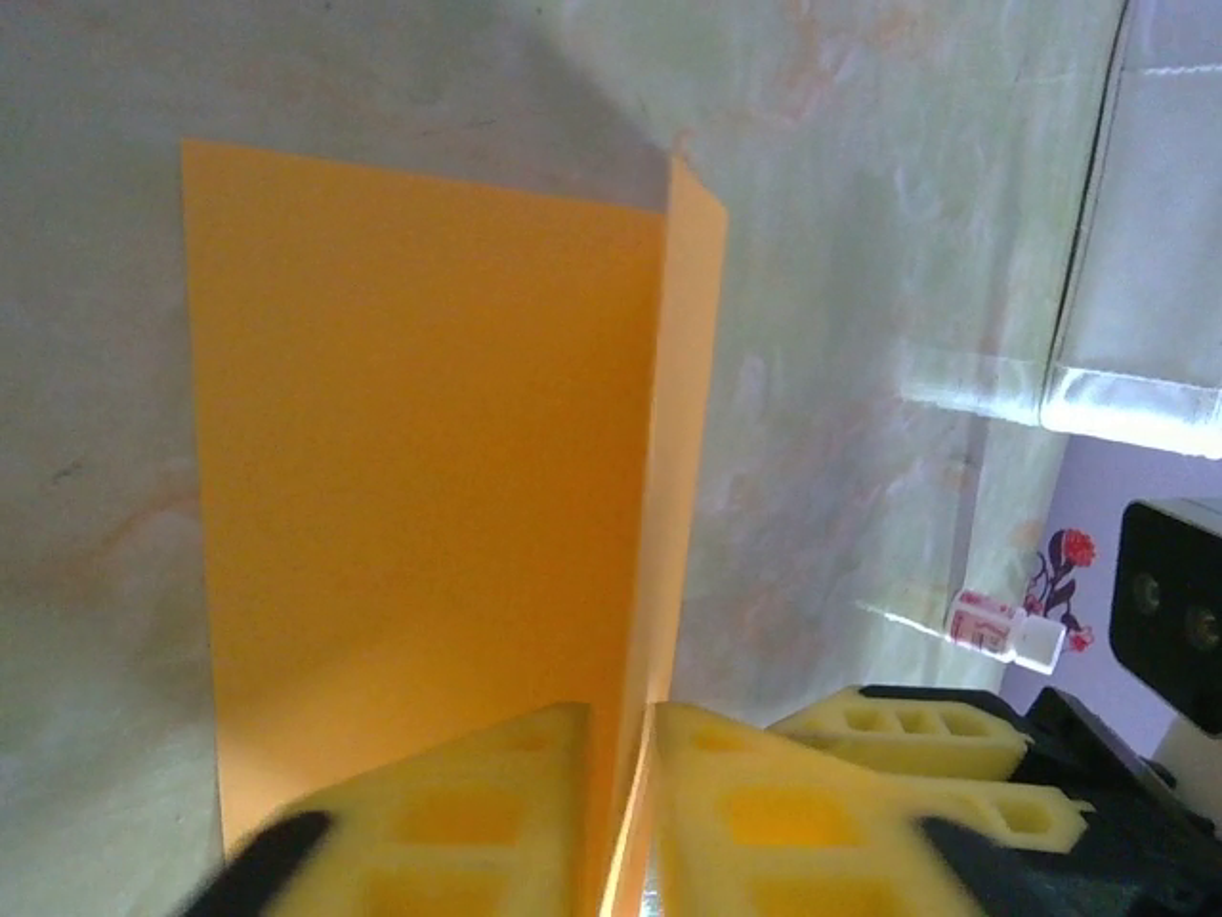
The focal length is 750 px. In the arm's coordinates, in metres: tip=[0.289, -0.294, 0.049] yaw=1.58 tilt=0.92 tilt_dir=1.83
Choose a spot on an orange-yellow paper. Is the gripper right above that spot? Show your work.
Orange-yellow paper: pixel (447, 524)
Going straight down, the gripper lands at: (465, 616)
Gap right in the image ~ -0.001 m
Gap up in the image ~ 0.015 m
Image right, in the arm's axes = (cos(yaw), sin(yaw)) = (cos(1.58), sin(1.58)) = (-0.009, 1.000)
Image up, in the arm's axes = (-sin(yaw), cos(yaw)) = (-1.000, -0.009)
Move = gap right * image right + gap up * image up = -0.001 * (-0.009, 1.000) + 0.015 * (-1.000, -0.009) = (-0.015, -0.001) m
New position = tip + move = (0.289, -0.294) + (-0.015, -0.001) = (0.274, -0.295) m
Length of the move = sqrt((-0.015)**2 + (-0.001)**2) = 0.015 m
Lined up (within 0.02 m)? 0.015 < 0.02, so yes
